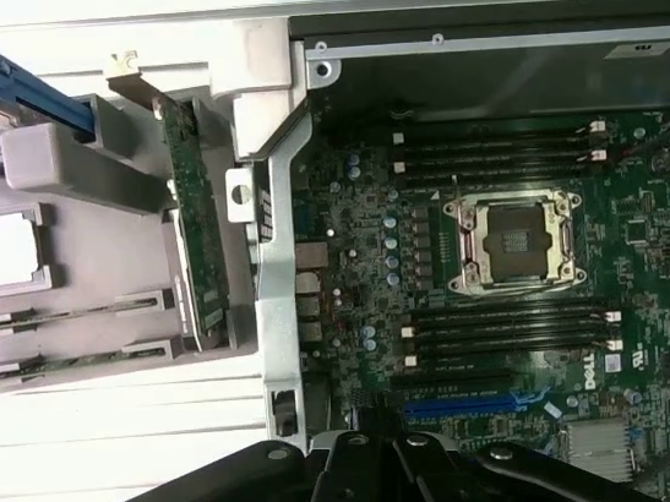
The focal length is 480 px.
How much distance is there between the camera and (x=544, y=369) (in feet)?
1.150

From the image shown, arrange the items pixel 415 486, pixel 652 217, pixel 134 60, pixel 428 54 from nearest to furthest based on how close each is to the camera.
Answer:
pixel 415 486, pixel 428 54, pixel 134 60, pixel 652 217

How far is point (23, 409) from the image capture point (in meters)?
0.376

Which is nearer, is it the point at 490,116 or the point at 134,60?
the point at 134,60

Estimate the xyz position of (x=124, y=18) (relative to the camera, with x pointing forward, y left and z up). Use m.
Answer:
(0.380, 0.164, 0.180)

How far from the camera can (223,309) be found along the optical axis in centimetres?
33.3

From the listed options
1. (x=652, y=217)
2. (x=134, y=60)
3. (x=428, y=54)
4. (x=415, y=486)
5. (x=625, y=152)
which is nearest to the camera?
(x=415, y=486)

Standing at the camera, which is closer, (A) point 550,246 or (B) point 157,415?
(A) point 550,246

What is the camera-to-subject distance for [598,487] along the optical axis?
0.286 ft

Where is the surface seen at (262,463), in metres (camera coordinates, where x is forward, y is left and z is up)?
(0.097, 0.015, -0.043)

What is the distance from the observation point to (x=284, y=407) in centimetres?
20.5

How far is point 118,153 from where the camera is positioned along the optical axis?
34.8 centimetres

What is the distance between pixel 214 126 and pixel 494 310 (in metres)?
0.249

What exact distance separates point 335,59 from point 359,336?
20.6 cm

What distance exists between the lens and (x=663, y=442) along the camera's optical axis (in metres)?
0.348

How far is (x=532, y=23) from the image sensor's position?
0.683 feet

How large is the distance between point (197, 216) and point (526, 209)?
231 millimetres

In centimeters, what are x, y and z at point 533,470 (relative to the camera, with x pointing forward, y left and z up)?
(9.4, -4.0, -4.4)

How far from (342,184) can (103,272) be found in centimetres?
19.0

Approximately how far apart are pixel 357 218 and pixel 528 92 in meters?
0.141

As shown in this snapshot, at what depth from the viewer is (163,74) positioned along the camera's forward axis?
37.6cm

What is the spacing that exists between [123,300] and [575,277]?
0.329 m

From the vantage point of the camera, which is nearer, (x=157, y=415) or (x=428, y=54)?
(x=428, y=54)
